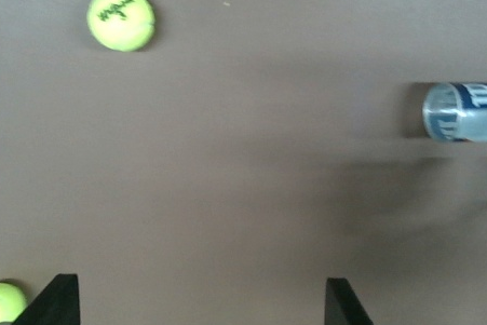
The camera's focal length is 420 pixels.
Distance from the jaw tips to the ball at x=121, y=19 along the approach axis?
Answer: 0.292 meters.
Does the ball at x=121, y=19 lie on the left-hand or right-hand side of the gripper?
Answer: Left.
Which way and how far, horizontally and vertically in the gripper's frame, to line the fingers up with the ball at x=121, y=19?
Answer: Left: 0.104 meters, up: 0.167 meters.
